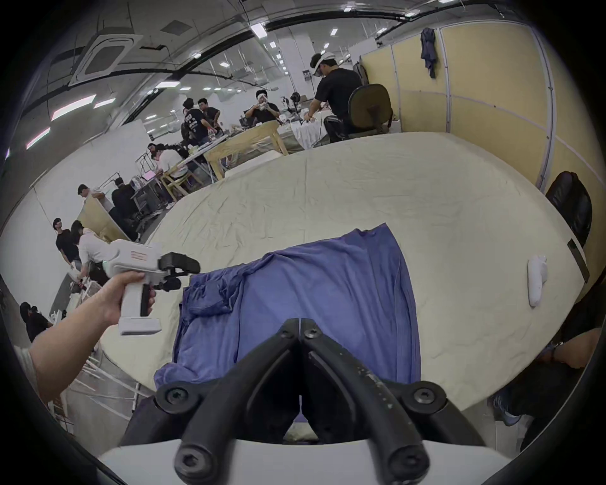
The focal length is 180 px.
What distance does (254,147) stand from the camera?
5.781ft

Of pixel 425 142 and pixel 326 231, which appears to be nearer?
pixel 326 231

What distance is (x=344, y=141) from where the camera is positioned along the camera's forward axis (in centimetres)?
92.5

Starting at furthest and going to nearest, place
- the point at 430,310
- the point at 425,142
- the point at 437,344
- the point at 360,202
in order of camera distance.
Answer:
the point at 425,142, the point at 360,202, the point at 430,310, the point at 437,344

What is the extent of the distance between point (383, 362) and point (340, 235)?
283 mm

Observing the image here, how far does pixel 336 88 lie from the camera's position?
1140 mm

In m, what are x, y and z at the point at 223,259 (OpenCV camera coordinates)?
(-0.227, 0.046, 0.478)

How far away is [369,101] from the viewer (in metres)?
1.045

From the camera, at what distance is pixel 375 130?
1.270 meters

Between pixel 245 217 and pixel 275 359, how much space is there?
586 millimetres

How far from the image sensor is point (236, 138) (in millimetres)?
884

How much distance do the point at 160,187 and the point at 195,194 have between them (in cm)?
276.6

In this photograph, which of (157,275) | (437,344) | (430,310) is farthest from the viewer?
(157,275)

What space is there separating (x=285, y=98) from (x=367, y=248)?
6.610 meters

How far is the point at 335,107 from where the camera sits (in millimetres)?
1296

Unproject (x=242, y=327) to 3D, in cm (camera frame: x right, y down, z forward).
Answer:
(-11.6, 16.1, 30.6)

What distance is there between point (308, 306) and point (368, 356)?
0.431ft

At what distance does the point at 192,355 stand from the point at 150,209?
4.113 metres

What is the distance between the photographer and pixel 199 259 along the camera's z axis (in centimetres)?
51.8

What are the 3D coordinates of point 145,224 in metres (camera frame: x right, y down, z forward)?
(-3.307, -0.388, 2.802)

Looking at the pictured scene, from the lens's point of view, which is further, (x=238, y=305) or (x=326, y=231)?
(x=326, y=231)

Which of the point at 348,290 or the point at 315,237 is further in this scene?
the point at 315,237

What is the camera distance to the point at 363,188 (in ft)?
1.712
